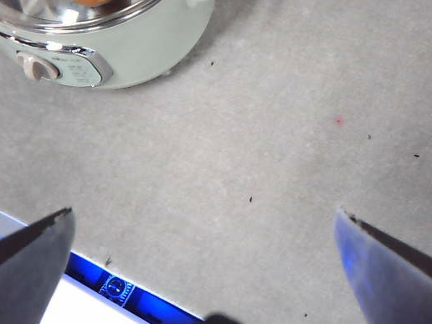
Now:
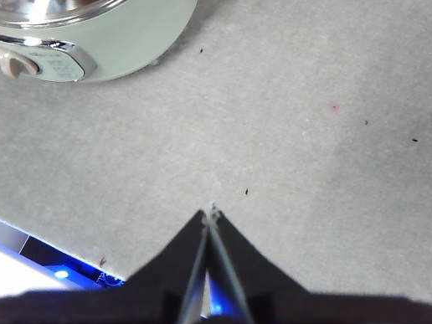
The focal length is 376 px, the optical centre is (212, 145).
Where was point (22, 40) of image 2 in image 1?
[45, 45]
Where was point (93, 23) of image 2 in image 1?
[113, 31]
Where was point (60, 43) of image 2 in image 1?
[81, 49]
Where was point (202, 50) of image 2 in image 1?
[212, 63]
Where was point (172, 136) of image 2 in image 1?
[181, 143]
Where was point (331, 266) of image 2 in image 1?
[331, 276]
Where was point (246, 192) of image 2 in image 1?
[250, 199]
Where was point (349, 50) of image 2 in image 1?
[354, 68]
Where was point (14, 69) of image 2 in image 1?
[36, 72]
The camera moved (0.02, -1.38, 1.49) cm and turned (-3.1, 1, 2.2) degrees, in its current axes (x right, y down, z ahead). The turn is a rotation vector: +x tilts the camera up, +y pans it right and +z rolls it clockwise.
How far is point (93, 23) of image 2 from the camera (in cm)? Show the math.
In image 1: (113, 31)
Lens distortion: small
Without the rotation = (113, 31) rotated by (3.1, -1, -2.2) degrees = (99, 12)
Parallax in y = 12 − 23 = -11 px
Pixels from centre = 12 − 145 = -133 px
Depth = (focal length × move down − pixels from centre × move ahead) ÷ parallax = (376 × (-1.38) − (-133) × 1.49) ÷ (-11) = (-518.88 − (-198.17)) ÷ (-11) = -320.71 ÷ (-11) = 29.2 cm
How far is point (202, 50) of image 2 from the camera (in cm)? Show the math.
In image 1: (212, 63)
Lens distortion: small
Without the rotation = (212, 63) rotated by (3.1, -1, -2.2) degrees = (202, 42)
Parallax in y = 42 − 50 = -8 px, too small to triangulate
Depth ≈ 42.9 cm
